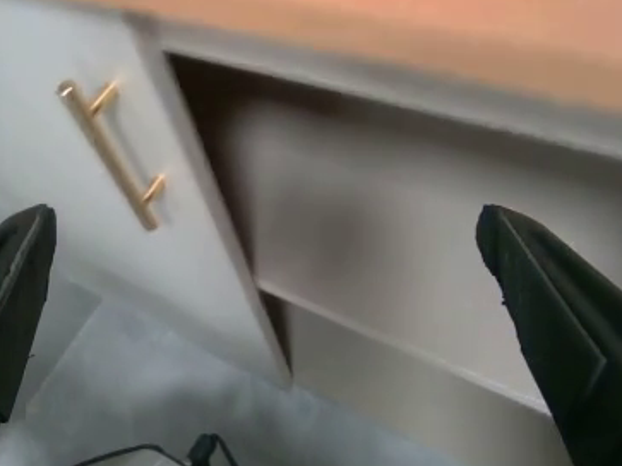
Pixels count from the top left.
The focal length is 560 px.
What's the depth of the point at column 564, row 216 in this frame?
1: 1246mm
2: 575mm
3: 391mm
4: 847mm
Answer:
2
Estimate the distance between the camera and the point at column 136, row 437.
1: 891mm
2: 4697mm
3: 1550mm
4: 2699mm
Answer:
1
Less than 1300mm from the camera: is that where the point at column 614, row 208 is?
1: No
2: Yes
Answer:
2
